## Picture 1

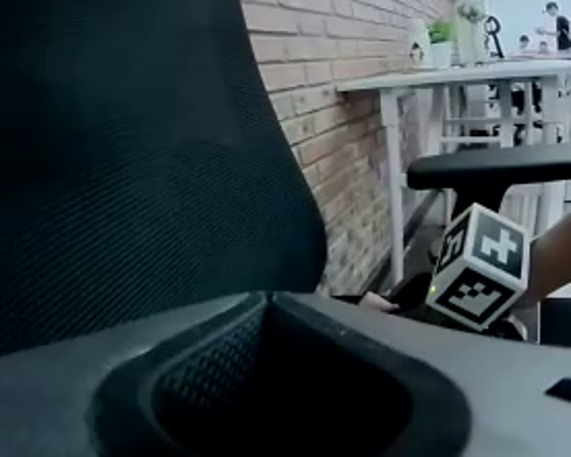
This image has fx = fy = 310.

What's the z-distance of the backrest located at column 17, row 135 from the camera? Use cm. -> 17 cm
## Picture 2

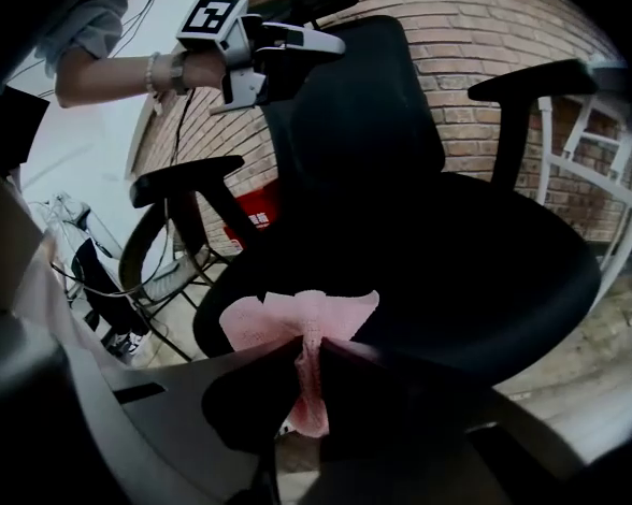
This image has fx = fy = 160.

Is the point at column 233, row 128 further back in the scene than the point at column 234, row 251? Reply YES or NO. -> NO
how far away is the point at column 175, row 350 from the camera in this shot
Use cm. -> 57 cm
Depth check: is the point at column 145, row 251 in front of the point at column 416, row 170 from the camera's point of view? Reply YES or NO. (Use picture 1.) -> YES
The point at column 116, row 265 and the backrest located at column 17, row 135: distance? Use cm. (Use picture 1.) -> 12 cm
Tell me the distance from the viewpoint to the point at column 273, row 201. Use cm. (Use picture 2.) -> 62 cm
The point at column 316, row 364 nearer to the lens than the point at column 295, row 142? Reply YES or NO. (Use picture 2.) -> YES
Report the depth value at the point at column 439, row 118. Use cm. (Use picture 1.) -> 76 cm
